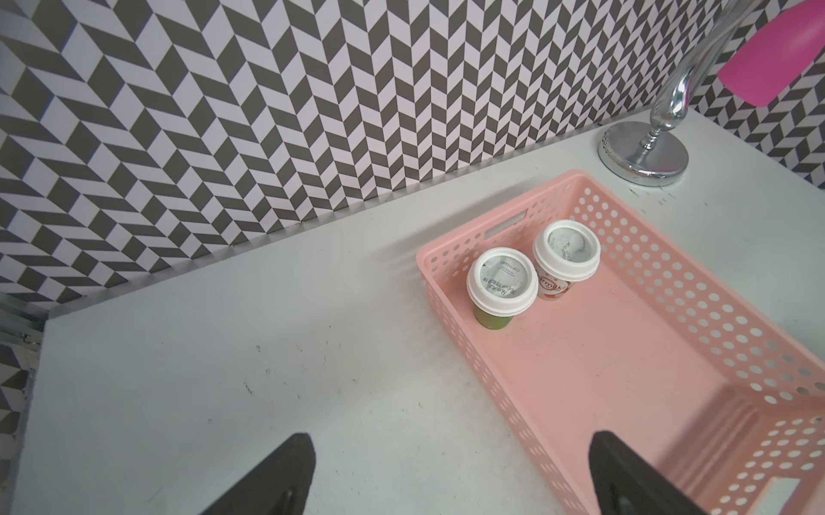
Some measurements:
The estimated depth of the pink basket at (651,358) from the camera is 33.6 cm.
From the end effector fingertips to the lid at (502,280) it is 22.2 cm.
The off-center distance of the pink basket at (651,358) from the gripper centerline is 25.1 cm right.
